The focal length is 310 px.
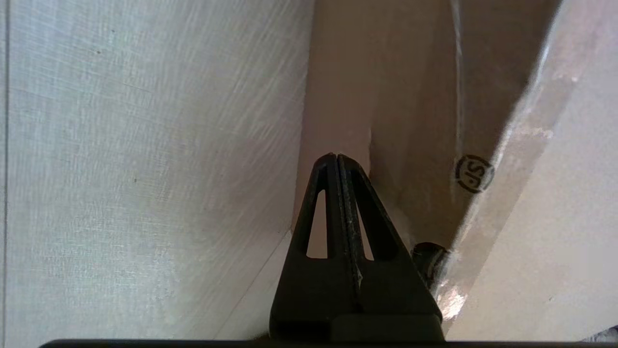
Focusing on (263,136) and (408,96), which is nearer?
(408,96)

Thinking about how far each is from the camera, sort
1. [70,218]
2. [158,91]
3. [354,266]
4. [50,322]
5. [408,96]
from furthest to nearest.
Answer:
[50,322] > [70,218] > [158,91] > [408,96] > [354,266]

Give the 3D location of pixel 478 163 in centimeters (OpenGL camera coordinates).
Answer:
(4.5, 0.4, -8.3)

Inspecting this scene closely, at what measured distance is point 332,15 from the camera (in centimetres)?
15.5

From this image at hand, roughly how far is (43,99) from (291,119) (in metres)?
0.141

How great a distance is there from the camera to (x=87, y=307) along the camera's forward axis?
0.283 m

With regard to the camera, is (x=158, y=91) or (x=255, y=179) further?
(x=255, y=179)

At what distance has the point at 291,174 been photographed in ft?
0.850

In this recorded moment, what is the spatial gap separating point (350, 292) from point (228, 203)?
0.197 meters

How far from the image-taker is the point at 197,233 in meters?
0.267

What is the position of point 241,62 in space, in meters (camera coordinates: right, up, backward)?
(-0.041, 0.069, -0.188)

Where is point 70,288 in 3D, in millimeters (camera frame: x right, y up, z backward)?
(-201, -94, -262)

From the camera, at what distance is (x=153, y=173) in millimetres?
217

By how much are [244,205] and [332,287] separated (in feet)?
0.650

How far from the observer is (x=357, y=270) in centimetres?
7.9

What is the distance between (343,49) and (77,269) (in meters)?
0.265

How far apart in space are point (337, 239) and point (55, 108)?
0.176m

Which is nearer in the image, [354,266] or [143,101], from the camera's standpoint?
[354,266]

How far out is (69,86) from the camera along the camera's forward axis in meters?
0.165

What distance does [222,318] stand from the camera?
0.368 meters

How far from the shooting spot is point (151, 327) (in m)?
0.334

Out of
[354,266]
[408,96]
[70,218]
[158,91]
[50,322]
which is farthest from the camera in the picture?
[50,322]

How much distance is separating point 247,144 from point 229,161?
0.019 metres
